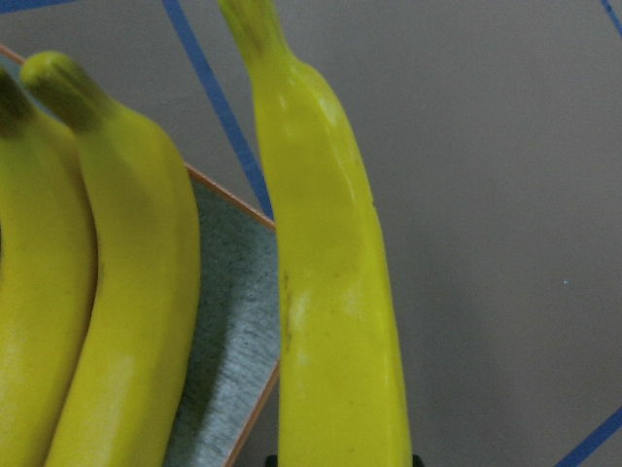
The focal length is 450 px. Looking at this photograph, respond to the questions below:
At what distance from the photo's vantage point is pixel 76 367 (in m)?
0.166

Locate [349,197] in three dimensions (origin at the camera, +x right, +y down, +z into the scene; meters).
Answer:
(0.012, -0.012, 0.146)

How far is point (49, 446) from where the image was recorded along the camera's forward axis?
15.9 cm

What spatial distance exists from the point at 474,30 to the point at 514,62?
0.140 ft

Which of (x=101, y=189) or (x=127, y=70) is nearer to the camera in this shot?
(x=101, y=189)

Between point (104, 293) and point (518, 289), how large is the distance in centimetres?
27.2

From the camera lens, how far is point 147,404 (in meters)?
0.160

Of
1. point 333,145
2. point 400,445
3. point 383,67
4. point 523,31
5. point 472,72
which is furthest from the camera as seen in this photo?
point 523,31

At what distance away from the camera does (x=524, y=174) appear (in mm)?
346

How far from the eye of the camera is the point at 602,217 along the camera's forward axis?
1.187 ft

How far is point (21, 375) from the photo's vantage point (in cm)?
15.8

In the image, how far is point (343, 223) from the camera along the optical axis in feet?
0.476

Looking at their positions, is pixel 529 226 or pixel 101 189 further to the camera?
pixel 529 226

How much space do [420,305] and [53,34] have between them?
0.276 meters

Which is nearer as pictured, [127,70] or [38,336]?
[38,336]

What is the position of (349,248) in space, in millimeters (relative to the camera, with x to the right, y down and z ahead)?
(12, 4, 143)

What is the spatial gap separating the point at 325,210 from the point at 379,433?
0.068 metres

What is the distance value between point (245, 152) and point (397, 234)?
4.43 inches

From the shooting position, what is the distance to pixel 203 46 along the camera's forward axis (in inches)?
11.37

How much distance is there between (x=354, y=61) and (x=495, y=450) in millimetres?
277

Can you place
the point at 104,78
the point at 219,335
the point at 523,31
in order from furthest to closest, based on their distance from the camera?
1. the point at 523,31
2. the point at 104,78
3. the point at 219,335

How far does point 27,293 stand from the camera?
0.165 meters

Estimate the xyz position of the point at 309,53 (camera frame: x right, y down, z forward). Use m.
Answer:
(-0.001, -0.126, 0.312)
